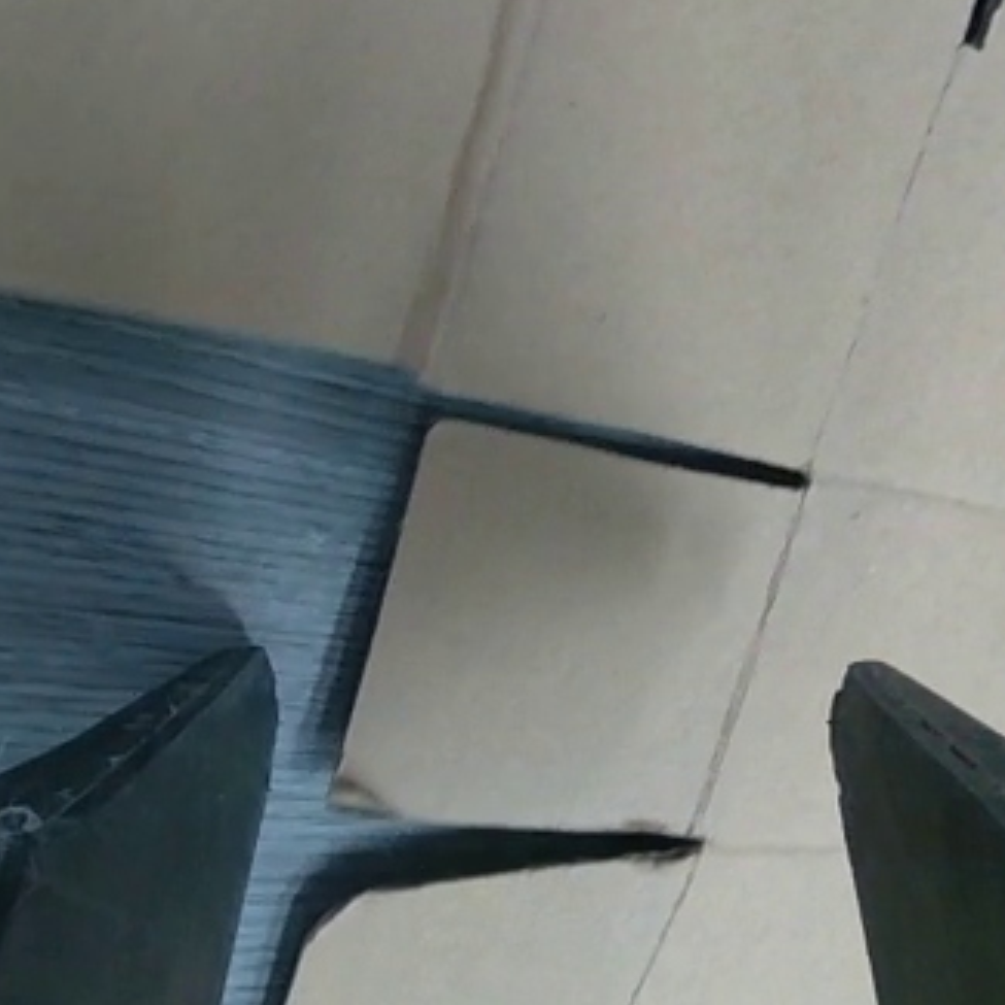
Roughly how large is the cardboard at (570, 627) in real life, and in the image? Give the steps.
Real size ~ 5.5 cm
Edge pixels: (518, 823), (616, 455)
Size in the image = sqrt((616 - 518)**2 + (823 - 455)**2) = 381 px
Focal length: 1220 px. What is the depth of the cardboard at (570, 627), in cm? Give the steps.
Depth = focal length * real size / size in the image = 1220 * 5.5 / 381 = 17.6 cm
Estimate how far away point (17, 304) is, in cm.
11.9
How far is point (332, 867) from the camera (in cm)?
16.9
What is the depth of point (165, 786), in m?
0.112
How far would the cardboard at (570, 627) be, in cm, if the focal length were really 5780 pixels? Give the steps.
Depth = focal length * real size / size in the image = 5780 * 5.5 / 381 = 83.4 cm
